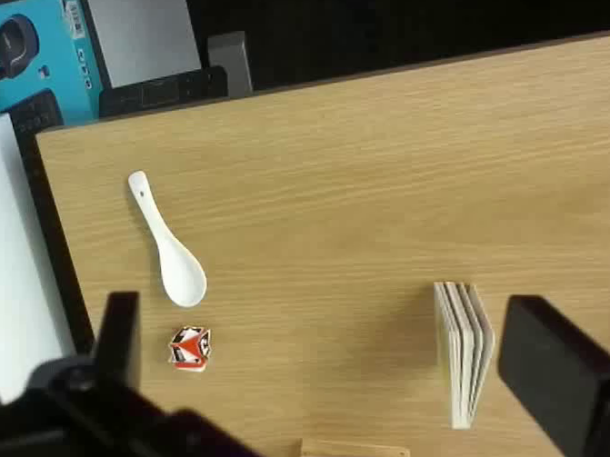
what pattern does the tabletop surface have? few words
light wood grain

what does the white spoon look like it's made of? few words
glossy ceramic or plastic

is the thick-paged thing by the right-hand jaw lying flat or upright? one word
upright

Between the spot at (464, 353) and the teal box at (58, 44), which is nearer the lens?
The spot at (464, 353)

